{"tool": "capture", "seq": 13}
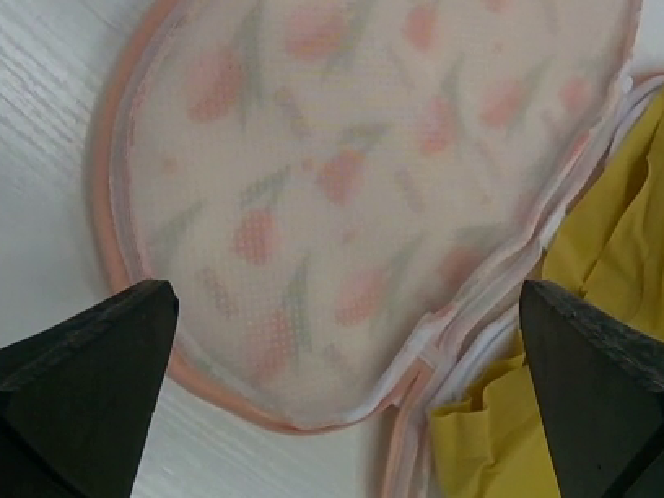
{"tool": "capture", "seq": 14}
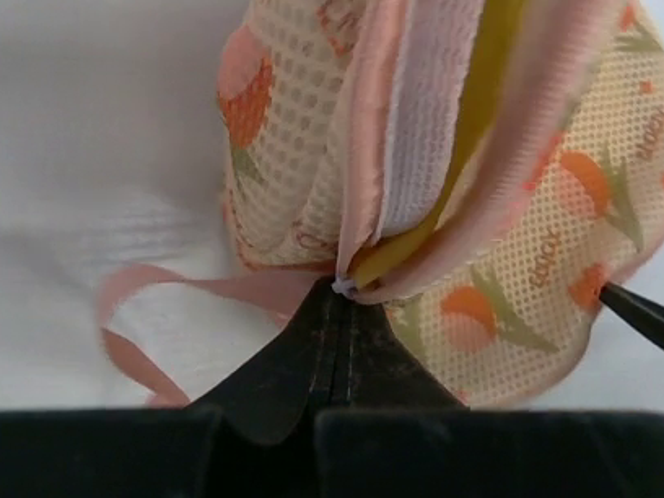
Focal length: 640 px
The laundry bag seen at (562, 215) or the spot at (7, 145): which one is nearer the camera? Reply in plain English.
Should be the spot at (7, 145).

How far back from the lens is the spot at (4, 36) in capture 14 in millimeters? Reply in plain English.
163 millimeters.

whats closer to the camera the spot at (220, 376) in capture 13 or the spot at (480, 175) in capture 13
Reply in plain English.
The spot at (220, 376) in capture 13, it seems.

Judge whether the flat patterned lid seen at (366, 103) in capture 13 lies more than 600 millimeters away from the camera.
Nope

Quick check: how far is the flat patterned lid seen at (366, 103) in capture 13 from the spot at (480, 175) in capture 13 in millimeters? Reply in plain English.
Around 70 millimeters.

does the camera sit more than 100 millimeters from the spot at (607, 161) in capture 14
Yep

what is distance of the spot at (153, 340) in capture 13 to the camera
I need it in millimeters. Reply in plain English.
I'd estimate 142 millimeters.

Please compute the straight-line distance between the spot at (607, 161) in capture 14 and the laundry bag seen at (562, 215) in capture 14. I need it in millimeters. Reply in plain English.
It's about 25 millimeters.

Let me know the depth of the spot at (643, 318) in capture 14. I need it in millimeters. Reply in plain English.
207 millimeters or so.

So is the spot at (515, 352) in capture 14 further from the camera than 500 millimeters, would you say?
Nope

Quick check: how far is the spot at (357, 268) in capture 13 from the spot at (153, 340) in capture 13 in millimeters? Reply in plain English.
Estimated: 143 millimeters.

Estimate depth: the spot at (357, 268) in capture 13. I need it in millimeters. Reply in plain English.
That's 276 millimeters.

